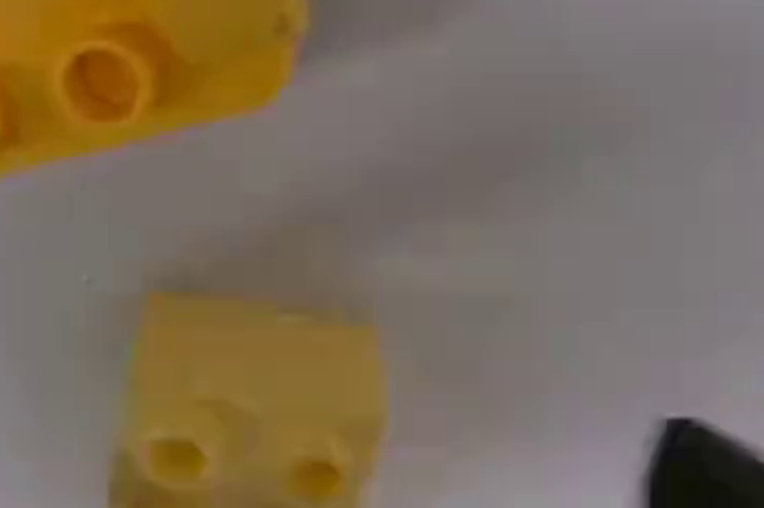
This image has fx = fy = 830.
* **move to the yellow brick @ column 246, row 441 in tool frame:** left by 0.2 inches, up by 0.0 inches, forward by 0.2 inches
